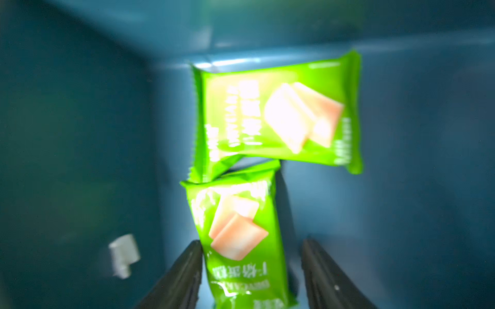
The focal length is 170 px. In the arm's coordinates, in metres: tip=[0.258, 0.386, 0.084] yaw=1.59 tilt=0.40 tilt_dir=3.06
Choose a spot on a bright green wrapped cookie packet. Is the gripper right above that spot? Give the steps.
Bright green wrapped cookie packet: at (238, 235)
Spot straight below the gripper: (249, 252)
Offset right in the image ≈ -0.007 m
Offset up in the image ≈ 0.015 m
Image right, in the arm's axes = (cos(yaw), sin(yaw)) = (cos(1.59), sin(1.59)) = (-0.019, 1.000)
Image up, in the arm's axes = (-sin(yaw), cos(yaw)) = (-1.000, -0.019)
Move = offset right × image right + offset up × image up = -0.007 × (-0.019, 1.000) + 0.015 × (-1.000, -0.019) = (-0.015, -0.007) m
Target = tip + move = (0.258, 0.386) + (-0.015, -0.007) = (0.243, 0.379) m
Length of the move = √((-0.015)² + (-0.007)²) = 0.017 m
Lined up (within 0.02 m)? 0.017 < 0.02, so yes
